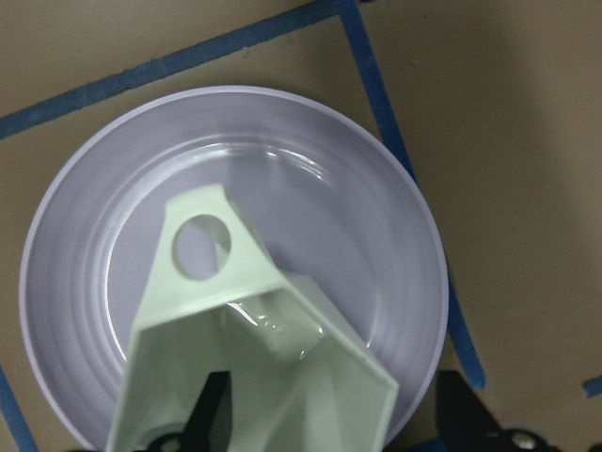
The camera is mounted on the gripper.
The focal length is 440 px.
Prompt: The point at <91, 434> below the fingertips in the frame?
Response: yes

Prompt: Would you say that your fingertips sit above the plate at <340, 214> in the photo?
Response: no

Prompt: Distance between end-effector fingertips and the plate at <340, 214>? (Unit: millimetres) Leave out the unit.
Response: 89

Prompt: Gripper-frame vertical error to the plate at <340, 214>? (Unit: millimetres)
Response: up: 57

